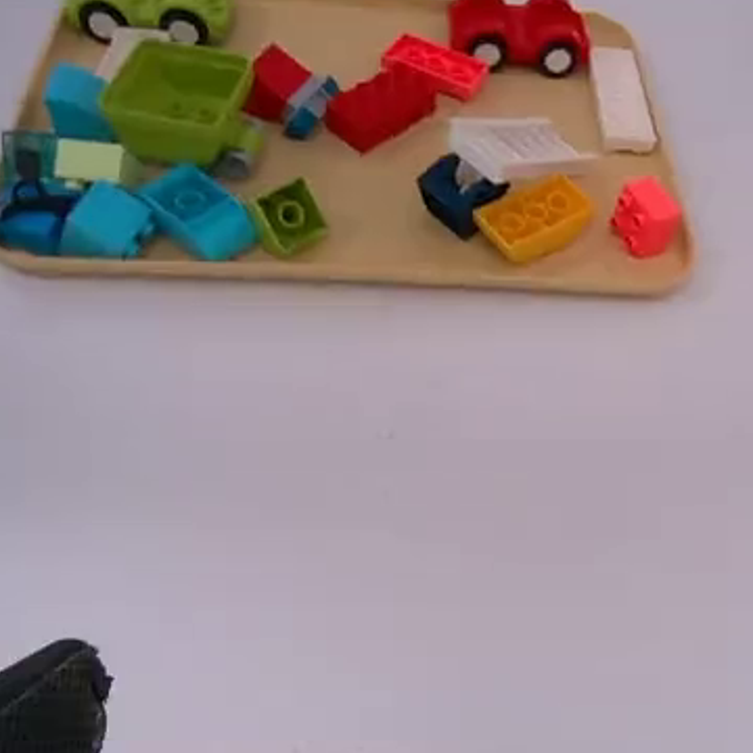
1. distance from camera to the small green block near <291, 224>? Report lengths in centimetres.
Somewhere near 42.3 cm.
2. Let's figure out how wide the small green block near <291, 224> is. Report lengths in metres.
It's about 0.037 m across.
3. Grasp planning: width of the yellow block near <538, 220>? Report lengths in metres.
Just about 0.039 m.
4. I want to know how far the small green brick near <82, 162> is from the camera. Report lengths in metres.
Estimated at 0.408 m.
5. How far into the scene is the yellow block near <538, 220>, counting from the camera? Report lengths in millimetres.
Its depth is about 446 mm.
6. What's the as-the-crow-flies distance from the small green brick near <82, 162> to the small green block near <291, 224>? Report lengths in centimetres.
I'd say 10.7 cm.
